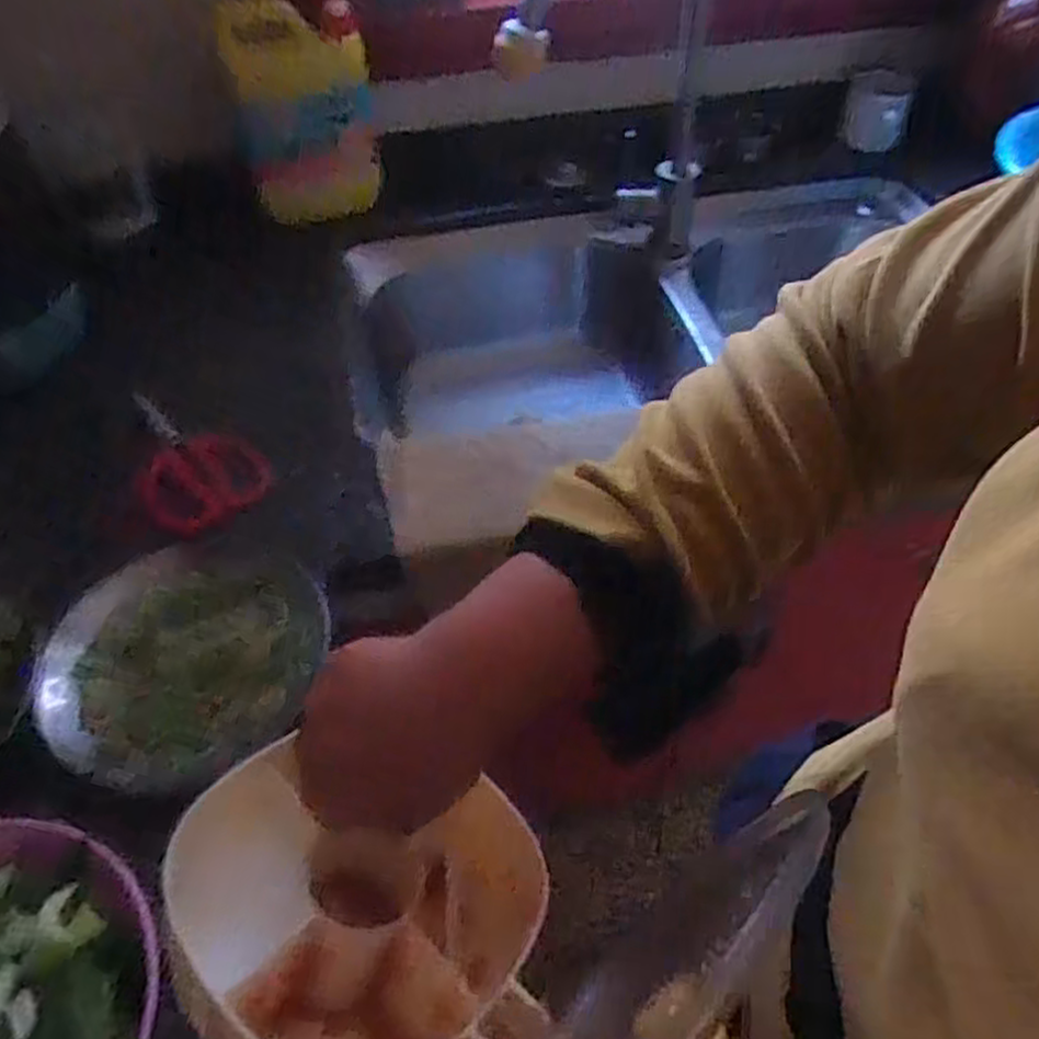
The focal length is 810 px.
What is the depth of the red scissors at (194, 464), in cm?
72.7
